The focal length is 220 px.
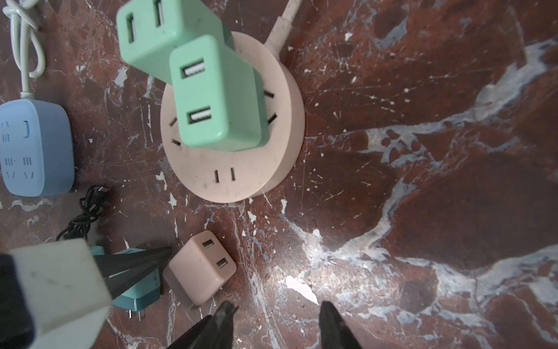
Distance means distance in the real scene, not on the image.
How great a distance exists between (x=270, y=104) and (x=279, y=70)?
1.8 cm

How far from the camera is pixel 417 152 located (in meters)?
0.130

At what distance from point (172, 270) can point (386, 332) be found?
0.158 metres

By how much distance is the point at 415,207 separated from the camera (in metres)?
0.132

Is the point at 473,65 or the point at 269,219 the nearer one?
the point at 473,65

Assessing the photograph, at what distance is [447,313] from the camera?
12.9 cm

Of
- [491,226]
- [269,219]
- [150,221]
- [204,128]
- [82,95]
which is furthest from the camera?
[82,95]

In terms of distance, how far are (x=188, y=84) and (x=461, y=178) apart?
0.479 ft

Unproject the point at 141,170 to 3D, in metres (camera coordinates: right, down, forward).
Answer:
(-0.133, -0.003, 0.212)

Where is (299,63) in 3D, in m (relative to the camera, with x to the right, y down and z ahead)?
(0.013, -0.069, 0.152)

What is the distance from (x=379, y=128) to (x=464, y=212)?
0.063m

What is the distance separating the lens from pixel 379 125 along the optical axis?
0.449ft

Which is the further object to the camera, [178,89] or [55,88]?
[55,88]

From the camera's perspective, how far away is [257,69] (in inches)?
5.18

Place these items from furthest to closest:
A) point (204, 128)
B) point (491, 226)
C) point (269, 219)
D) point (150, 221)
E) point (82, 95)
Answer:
point (82, 95), point (150, 221), point (269, 219), point (491, 226), point (204, 128)

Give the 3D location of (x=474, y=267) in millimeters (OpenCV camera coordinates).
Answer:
(108, 49, 123)

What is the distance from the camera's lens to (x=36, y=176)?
0.746 ft

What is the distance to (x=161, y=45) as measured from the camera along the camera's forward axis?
100 millimetres

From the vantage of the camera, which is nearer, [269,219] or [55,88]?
[269,219]

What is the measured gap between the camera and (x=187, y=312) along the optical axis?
20.2cm

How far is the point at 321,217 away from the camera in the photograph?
15.2 centimetres

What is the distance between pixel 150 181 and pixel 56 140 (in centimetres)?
12.5

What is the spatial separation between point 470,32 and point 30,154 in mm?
380
